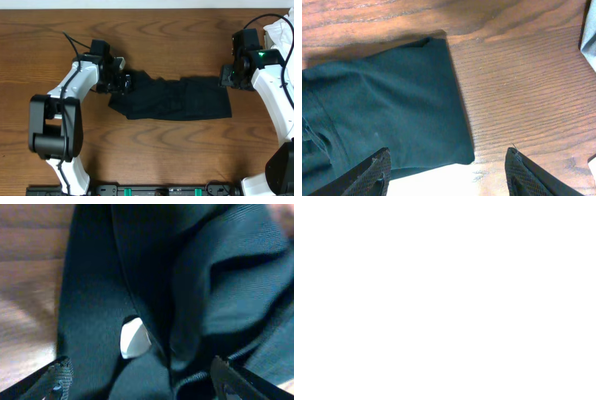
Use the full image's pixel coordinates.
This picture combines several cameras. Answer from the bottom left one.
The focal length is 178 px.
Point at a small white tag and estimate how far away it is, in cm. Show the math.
Pixel: (134, 338)
Edge pixels: (120, 340), (149, 335)
Apparent size = sqrt((149 - 120)^2 + (340 - 335)^2) = 29 px
Physical size: about 1.9 cm
Distance from the camera = focal length * physical size / apparent size = 178 * 1.9 / 29 = 11.7 cm
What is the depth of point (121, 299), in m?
0.107
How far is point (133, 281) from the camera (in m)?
0.105
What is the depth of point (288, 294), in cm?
10.5
